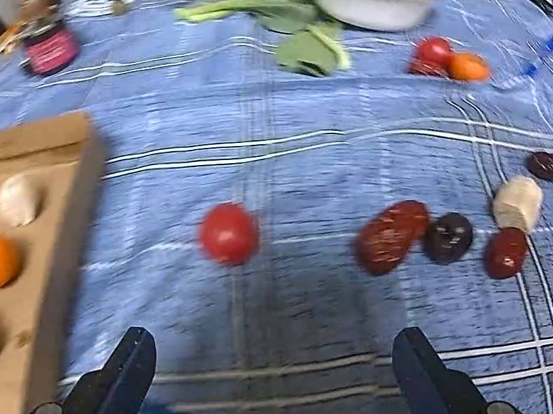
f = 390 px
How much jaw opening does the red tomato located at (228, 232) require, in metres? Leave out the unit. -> 0.031
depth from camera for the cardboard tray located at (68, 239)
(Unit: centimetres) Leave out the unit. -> 19.1
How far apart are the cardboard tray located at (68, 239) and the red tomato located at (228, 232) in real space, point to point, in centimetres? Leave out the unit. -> 9.0
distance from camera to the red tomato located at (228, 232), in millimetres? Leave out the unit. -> 187
